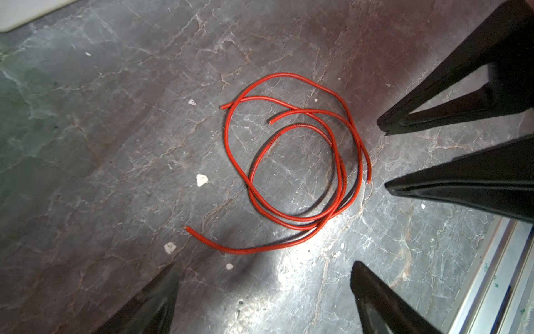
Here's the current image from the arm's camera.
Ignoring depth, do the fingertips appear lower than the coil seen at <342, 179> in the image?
yes

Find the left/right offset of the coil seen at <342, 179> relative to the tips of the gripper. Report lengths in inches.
right by 2.8 in

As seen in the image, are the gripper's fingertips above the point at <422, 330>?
yes

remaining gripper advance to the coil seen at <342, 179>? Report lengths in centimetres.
~8.6 cm

